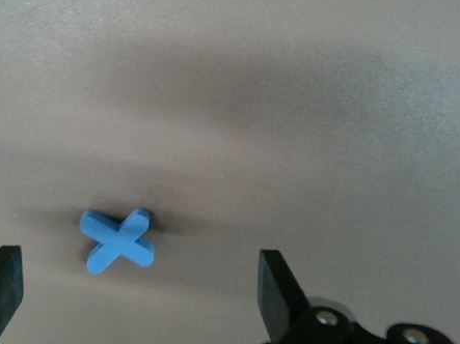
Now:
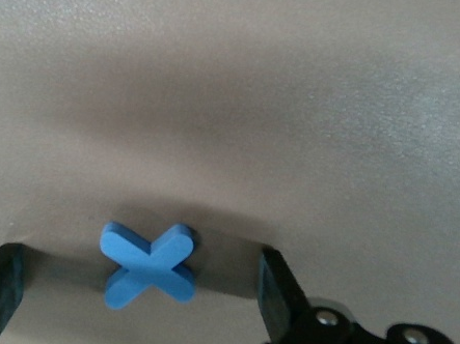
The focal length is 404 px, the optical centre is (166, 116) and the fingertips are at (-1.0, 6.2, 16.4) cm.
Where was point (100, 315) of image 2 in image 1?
[86, 280]
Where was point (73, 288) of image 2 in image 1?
[64, 261]
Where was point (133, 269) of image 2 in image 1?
[106, 243]
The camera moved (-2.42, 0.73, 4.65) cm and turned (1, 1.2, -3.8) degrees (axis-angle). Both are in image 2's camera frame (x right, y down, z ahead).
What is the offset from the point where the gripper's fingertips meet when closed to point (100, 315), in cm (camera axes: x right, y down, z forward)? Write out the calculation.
Same point in image 1: (86, 280)
Lens distortion: small
Without the rotation = (86, 280) rotated by (-1, -1.2, 3.8) degrees = (65, 283)
Parallax in x = 65 − 100 = -35 px
Pixels from centre = 65 − 166 = -101 px
Depth = (focal length × move right − pixels from centre × move ahead) / parallax = (404 × (-2.42) − (-101) × 4.65) / (-35) = (-977.68 − (-469.65)) / (-35) = -508.03 / (-35) = 14.5 cm
Right of the camera = (x − centre x) × depth / focal length = (100 − 166) × 14.5 / 404 = -2.4 cm
Down from the camera = (y − centre y) × depth / focal length = (315 − 116) × 14.5 / 404 = 7.1 cm
Offset = (right, down, depth) − fingertips = (-2.4, 7.1, 14.5) − (-1.0, 6.2, 16.4) = (-1.4, 0.9, -1.9) cm
Is that point where the fingertips would close? yes
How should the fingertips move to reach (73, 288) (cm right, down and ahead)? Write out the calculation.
Same point in image 1: (64, 261)
Lens distortion: small
Without the rotation = (64, 261) rotated by (-1, -1.2, 3.8) degrees = (45, 262)
Parallax in x = 45 − 73 = -28 px
Pixels from centre = 45 − 166 = -121 px
Depth = (focal length × move right − pixels from centre × move ahead) / parallax = (404 × (-2.42) − (-121) × 4.65) / (-28) = (-977.68 − (-562.65)) / (-28) = -415.03 / (-28) = 14.8 cm
Right of the camera = (x − centre x) × depth / focal length = (73 − 166) × 14.8 / 404 = -3.4 cm
Down from the camera = (y − centre y) × depth / focal length = (288 − 116) × 14.8 / 404 = 6.3 cm
Offset = (right, down, depth) − fingertips = (-3.4, 6.3, 14.8) − (-1.0, 6.2, 16.4) = (-2.4, 0.1, -1.6) cm
Is that point where the fingertips would close? maybe
